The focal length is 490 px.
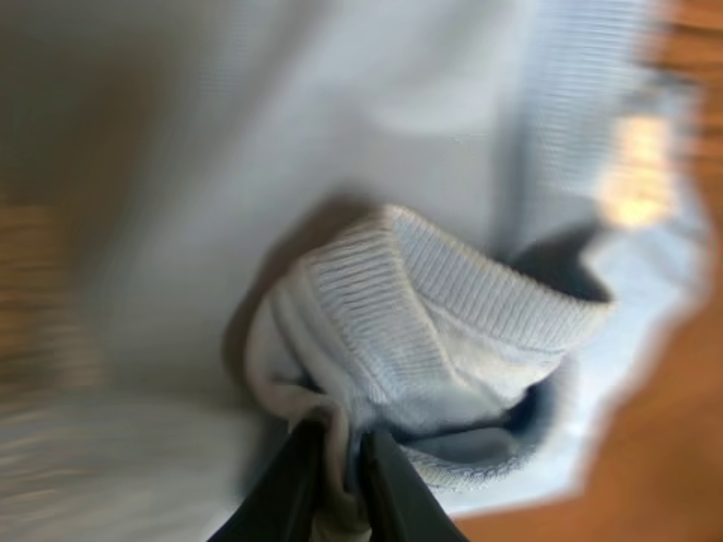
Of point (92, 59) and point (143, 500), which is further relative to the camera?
point (143, 500)

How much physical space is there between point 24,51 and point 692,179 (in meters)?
0.210

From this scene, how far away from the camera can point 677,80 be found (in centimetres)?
15.6

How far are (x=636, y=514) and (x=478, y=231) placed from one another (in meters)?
0.250

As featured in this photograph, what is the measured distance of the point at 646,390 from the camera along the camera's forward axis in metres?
0.240

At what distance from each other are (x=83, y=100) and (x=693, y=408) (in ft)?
1.009

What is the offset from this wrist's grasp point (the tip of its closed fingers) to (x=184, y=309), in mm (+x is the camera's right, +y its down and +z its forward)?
(-42, -24, 31)

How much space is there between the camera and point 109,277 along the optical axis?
11.7 cm

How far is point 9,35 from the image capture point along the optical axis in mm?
88

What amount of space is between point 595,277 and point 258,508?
13.6 cm

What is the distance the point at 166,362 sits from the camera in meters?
0.131

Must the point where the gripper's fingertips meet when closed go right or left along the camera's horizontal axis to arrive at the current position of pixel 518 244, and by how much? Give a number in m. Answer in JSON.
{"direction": "right", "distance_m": 0.054}

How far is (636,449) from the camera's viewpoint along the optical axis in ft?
0.861

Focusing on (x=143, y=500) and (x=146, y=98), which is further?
(x=143, y=500)

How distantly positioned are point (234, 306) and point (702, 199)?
181 millimetres

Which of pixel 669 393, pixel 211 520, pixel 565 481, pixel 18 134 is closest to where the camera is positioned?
pixel 18 134

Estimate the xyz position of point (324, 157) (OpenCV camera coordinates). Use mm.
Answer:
(-10, -29, 125)

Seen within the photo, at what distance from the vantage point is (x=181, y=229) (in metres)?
0.117

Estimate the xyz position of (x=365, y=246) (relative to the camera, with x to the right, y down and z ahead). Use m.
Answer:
(0.001, -0.006, 0.125)

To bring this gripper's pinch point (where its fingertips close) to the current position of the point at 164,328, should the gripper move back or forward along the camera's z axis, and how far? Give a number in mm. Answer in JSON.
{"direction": "forward", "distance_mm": 32}

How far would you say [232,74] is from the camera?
4.23 inches

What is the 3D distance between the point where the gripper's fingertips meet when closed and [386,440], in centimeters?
1.6

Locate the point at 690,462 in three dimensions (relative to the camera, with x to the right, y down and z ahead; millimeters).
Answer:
(195, 114, 293)

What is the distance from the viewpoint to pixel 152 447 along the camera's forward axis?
13.8 centimetres

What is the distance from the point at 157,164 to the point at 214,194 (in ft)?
0.047

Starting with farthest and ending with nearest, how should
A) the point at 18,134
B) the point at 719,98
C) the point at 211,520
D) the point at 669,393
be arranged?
1. the point at 669,393
2. the point at 719,98
3. the point at 211,520
4. the point at 18,134

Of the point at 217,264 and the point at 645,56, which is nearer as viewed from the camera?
the point at 217,264
